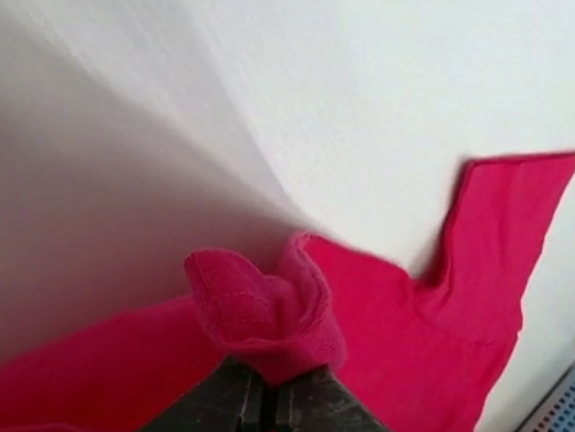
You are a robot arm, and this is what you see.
### Estimate depth: pixel 262,294.
14.1 cm.

### Let me know the depth of pixel 352,128.
33.4 cm.

### Which lies at the greater depth: pixel 63,108 or pixel 292,165?
Pixel 292,165.

### Is pixel 495,209 located more distant from the camera compared to pixel 378,263? (Y/N)
Y.

### Let me know the depth of pixel 425,299.
43.1 cm.

